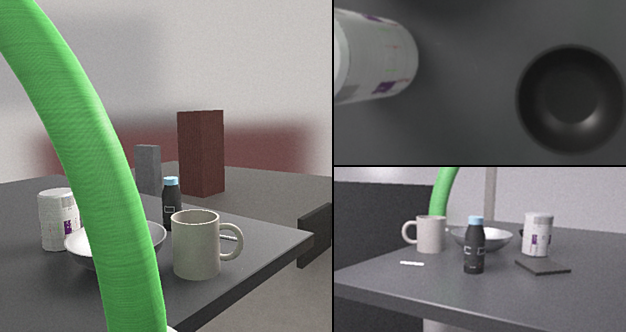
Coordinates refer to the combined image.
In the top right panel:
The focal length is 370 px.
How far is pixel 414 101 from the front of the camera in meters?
0.376

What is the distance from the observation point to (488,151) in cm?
35.7

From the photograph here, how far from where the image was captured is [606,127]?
306 mm

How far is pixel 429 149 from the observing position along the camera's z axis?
0.374 m

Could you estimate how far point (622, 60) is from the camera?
31.7 cm

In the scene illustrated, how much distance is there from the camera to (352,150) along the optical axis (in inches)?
15.62

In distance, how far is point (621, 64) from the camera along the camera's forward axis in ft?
1.042

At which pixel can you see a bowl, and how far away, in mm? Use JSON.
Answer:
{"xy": [571, 100], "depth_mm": 328}
